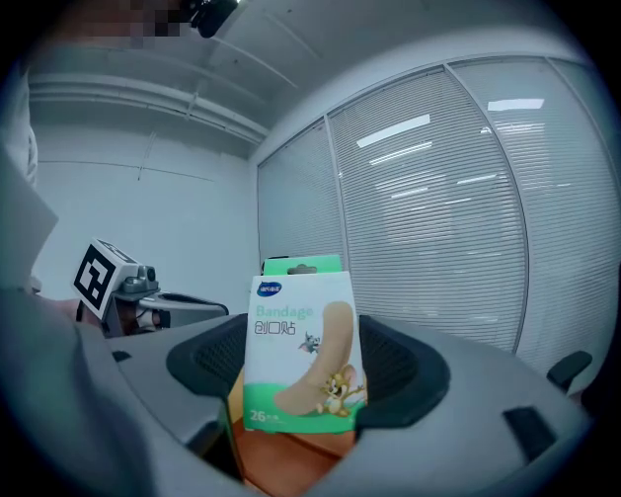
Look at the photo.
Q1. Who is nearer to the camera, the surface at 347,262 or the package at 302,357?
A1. The package at 302,357, it seems.

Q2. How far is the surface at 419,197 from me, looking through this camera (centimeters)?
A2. 72.8 centimeters from the camera.

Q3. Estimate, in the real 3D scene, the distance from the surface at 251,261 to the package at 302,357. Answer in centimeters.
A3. Approximately 196.5 centimeters.

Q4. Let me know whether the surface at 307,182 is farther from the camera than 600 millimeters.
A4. Yes.

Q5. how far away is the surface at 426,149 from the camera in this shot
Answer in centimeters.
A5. 66.1 centimeters from the camera.

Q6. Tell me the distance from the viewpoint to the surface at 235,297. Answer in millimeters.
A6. 1713 millimeters from the camera.

